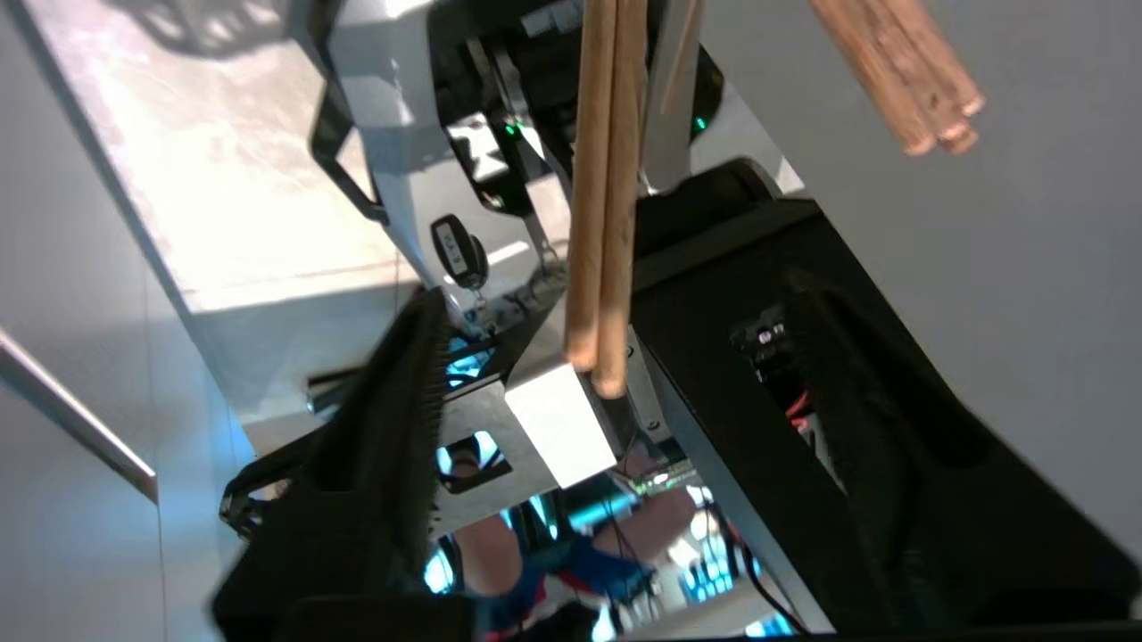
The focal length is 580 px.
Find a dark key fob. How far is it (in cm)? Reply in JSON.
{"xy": [458, 246], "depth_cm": 43.8}
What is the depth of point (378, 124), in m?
0.557
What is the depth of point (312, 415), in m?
1.477
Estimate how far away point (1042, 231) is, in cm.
15.4
